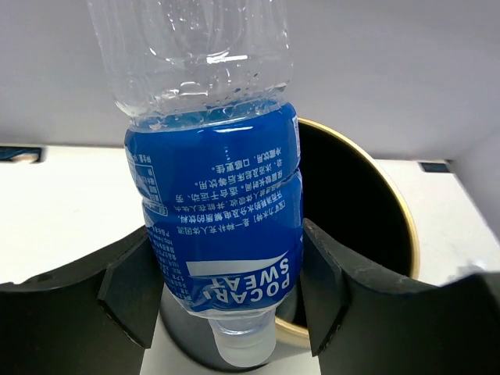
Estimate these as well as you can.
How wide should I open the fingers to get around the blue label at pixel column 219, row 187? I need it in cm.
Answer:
Roughly 5.5 cm
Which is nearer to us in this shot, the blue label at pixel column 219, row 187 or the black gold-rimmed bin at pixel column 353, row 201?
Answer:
The blue label
